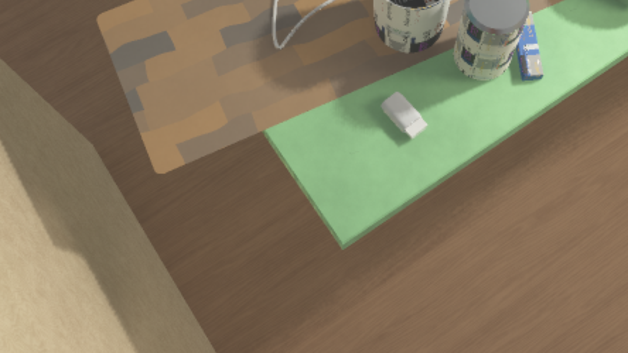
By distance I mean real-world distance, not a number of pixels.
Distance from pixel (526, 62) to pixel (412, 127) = 153 millimetres
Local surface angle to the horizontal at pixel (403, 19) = 89°
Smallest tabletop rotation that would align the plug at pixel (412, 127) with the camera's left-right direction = 52°
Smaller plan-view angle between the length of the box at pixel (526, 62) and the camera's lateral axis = 86°
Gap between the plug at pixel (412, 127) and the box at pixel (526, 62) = 124 millimetres
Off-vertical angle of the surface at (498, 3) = 90°
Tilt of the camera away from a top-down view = 17°
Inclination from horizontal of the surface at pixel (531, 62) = 0°
